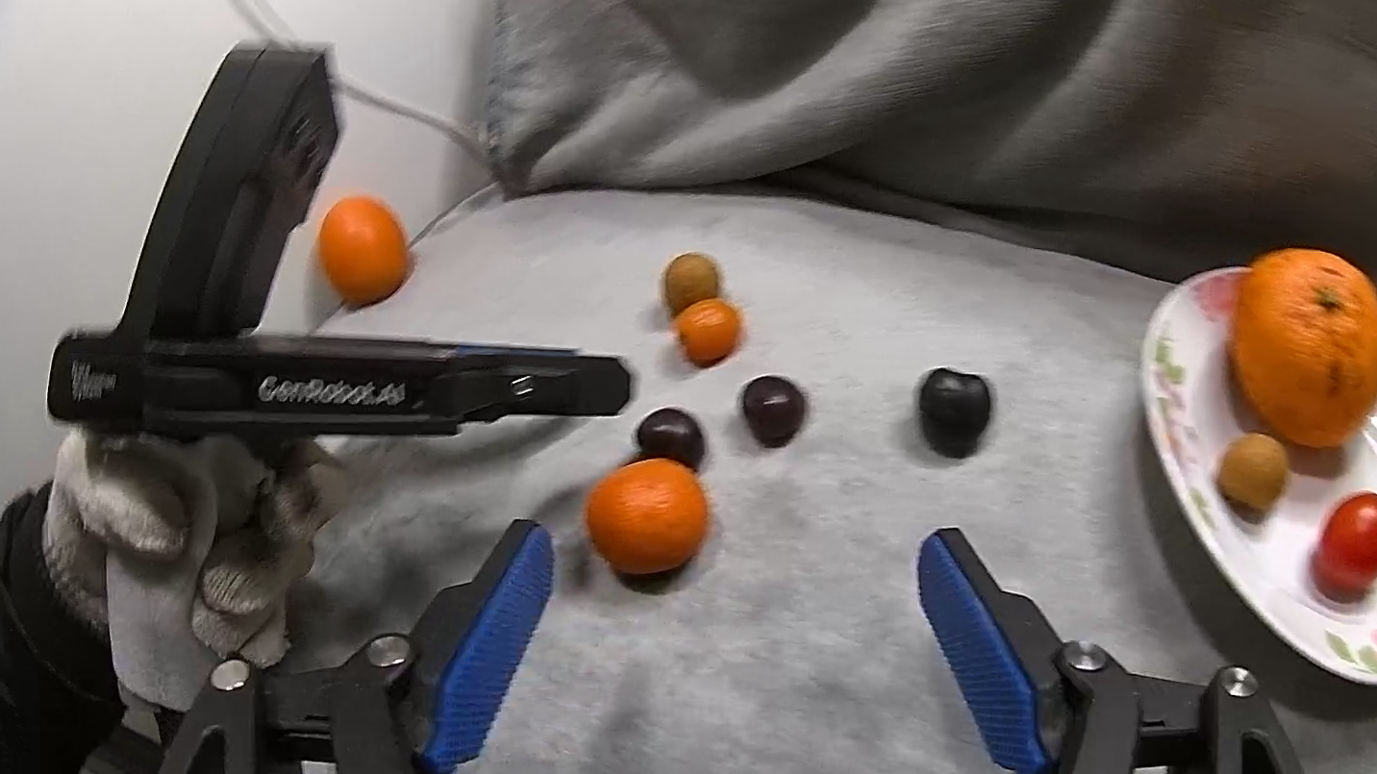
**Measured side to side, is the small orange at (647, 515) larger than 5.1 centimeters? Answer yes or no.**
no

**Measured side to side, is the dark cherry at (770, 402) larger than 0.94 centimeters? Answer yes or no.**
yes

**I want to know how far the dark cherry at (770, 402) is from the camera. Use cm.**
20.3 centimeters

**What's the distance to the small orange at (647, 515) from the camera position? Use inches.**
6.5 inches

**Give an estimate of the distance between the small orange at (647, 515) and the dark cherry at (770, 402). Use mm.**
62 millimeters

